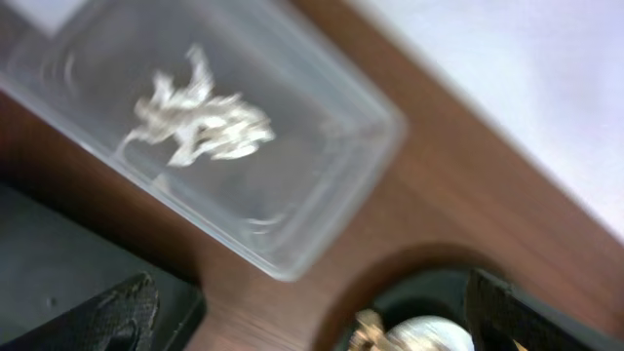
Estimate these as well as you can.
Let me know the depth of the spot at pixel (325, 283). Report lengths in inches. Use a full sentence. Answer: Looking through the camera, the spot at pixel (325, 283) is about 15 inches away.
How far does the spot at pixel (303, 280) sit from the spot at pixel (276, 205) in inches? Use a full sentence. Answer: A straight line from the spot at pixel (276, 205) to the spot at pixel (303, 280) would be 4 inches long.
i need the depth for the spot at pixel (271, 70)
Report lengths in inches. Use a full sentence. Answer: From where the picture was taken, the spot at pixel (271, 70) is about 15 inches away.
How far does the camera sit from the spot at pixel (276, 205) in inches? Use a full sentence. Answer: The camera's distance to the spot at pixel (276, 205) comes out to 15 inches.
Could you estimate how much farther the spot at pixel (194, 191) is from the camera than the spot at pixel (538, 307) in inches? Use a full sentence. Answer: Compared with the spot at pixel (538, 307), the spot at pixel (194, 191) is farther from the lens by 11 inches.
depth from camera for the spot at pixel (303, 280)
Report lengths in inches. Use a full sentence. Answer: The range from the camera to the spot at pixel (303, 280) is 15 inches.
What distance is there between the spot at pixel (194, 191) and the spot at pixel (325, 283) in inches? Use a full sentence. Answer: The vector from the spot at pixel (194, 191) to the spot at pixel (325, 283) has a length of 7 inches.
What's the camera's distance to the spot at pixel (152, 170) in inches? Use a full sentence. Answer: From the lens, the spot at pixel (152, 170) is about 13 inches away.
